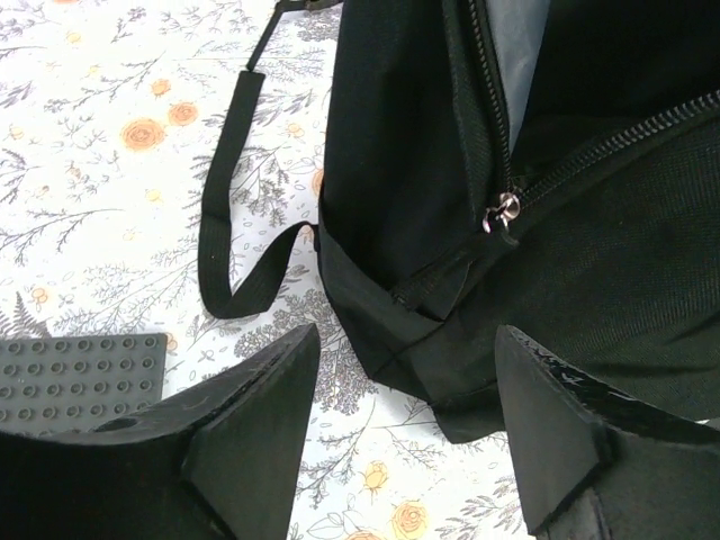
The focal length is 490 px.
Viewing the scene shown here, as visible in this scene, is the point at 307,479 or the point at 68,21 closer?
the point at 307,479

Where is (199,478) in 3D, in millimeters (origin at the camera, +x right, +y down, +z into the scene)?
(-22, 29, 69)

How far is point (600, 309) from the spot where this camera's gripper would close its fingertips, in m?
0.077

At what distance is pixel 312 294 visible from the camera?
406 mm

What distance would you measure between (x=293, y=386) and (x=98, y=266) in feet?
1.170

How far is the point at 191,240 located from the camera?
42.4 cm

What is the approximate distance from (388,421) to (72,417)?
228 millimetres

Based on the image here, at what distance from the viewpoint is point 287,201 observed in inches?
17.23

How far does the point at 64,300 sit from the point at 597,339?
396 millimetres

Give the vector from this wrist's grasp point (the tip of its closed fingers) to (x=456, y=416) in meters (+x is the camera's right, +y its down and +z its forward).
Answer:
(0.051, 0.076, 0.164)

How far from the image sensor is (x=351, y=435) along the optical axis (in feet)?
1.201

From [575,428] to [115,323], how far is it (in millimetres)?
396

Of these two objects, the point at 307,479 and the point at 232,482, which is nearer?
the point at 232,482

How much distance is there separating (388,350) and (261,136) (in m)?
0.248

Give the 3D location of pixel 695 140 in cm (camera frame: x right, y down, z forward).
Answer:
(9.2, -3.6, 12.3)

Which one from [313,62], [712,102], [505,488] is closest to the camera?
[712,102]

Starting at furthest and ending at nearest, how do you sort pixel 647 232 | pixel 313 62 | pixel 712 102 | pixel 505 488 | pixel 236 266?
1. pixel 313 62
2. pixel 236 266
3. pixel 505 488
4. pixel 647 232
5. pixel 712 102

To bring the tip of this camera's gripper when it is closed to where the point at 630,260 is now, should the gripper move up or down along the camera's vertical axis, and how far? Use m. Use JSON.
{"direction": "up", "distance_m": 0.024}

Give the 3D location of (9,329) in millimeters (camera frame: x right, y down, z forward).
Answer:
(-269, 46, 397)

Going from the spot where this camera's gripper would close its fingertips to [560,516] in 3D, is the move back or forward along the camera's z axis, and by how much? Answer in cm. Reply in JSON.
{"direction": "back", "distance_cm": 7.1}

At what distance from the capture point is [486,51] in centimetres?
12.1

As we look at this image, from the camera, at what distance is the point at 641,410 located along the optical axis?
0.257 ft

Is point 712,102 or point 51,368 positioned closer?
point 712,102

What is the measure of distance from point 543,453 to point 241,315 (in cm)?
33.0

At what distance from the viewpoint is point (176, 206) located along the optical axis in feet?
1.428

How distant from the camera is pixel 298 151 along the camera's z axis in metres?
0.457

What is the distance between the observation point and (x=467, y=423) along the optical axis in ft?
1.015
